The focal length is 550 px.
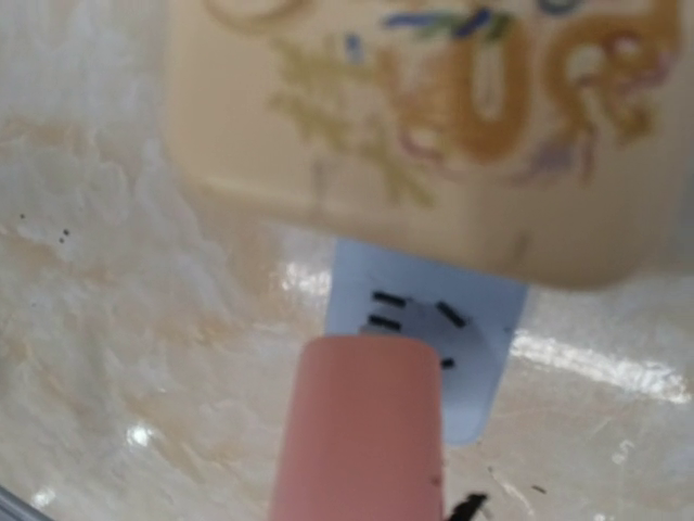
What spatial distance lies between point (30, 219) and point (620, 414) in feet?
0.720

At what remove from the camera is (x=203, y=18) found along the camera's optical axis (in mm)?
53

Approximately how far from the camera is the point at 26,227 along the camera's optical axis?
0.206 meters

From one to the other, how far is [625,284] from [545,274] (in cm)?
9.5

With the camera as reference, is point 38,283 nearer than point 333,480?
No

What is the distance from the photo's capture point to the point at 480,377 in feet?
0.405

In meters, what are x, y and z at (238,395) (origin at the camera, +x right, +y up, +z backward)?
(-0.037, -0.048, -0.192)

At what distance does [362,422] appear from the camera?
8.4cm

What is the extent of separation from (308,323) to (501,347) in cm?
6.8

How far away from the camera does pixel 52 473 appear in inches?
10.59

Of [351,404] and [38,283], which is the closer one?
[351,404]

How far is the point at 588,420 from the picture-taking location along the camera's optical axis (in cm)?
14.7

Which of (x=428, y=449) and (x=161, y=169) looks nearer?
(x=428, y=449)

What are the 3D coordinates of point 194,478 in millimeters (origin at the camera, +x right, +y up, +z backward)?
(-62, -91, -220)

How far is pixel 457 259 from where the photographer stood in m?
0.054

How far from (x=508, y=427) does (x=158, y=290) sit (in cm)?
12.4

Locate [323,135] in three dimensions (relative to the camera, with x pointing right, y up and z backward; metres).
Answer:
(-0.002, 0.012, -0.053)

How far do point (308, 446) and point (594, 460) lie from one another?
0.109 metres

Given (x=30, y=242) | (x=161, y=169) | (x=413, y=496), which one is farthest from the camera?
(x=30, y=242)

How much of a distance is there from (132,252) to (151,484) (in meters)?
0.116

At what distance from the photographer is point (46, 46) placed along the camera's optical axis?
0.561ft

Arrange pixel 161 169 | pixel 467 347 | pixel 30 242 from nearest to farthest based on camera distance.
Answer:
pixel 467 347 → pixel 161 169 → pixel 30 242

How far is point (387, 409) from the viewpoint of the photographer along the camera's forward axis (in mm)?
86
